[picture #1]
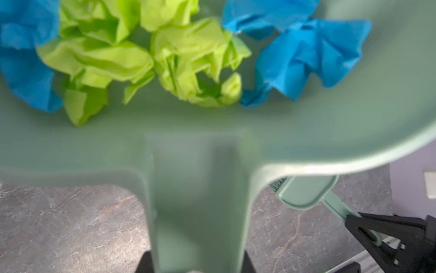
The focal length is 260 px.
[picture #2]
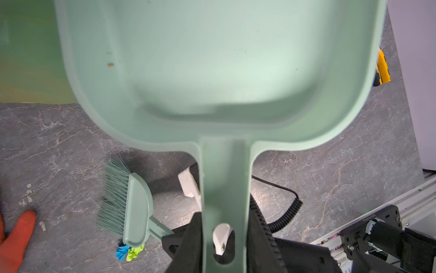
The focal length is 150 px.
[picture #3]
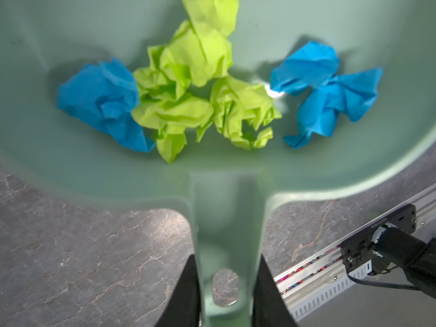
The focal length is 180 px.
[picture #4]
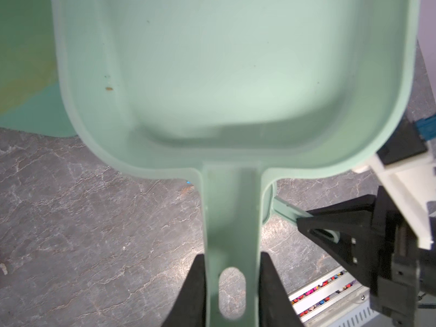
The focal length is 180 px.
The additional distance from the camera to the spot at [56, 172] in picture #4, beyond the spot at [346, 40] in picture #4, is 22 cm.
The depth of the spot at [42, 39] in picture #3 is 7 cm.
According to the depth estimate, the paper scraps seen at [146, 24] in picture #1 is 7 cm from the camera.
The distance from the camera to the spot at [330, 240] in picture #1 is 60 cm.
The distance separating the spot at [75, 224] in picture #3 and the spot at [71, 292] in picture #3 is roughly 10 cm.
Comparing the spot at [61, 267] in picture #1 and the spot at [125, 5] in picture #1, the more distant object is the spot at [61, 267] in picture #1.
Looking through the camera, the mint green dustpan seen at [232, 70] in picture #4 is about 10 cm away.
